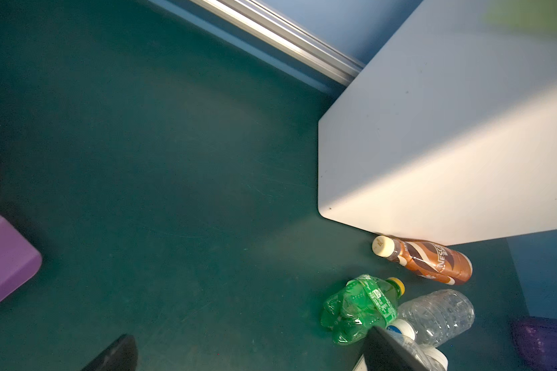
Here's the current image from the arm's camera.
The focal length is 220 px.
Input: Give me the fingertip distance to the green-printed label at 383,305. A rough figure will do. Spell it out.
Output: thirty centimetres
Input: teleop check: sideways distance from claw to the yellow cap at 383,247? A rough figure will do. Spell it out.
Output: twenty-three centimetres right
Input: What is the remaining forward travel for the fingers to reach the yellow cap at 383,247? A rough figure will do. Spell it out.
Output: twenty-three centimetres
